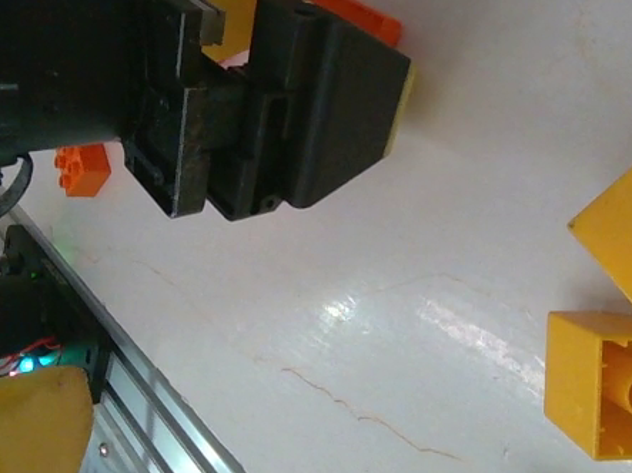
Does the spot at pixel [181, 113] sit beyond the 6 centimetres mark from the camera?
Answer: yes
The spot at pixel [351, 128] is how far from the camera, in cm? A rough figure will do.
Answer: 17 centimetres
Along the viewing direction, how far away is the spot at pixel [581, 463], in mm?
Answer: 169 millimetres
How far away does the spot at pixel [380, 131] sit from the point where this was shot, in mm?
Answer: 179 millimetres
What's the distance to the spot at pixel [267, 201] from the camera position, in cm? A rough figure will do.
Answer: 17 centimetres
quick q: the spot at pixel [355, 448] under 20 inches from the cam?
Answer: yes
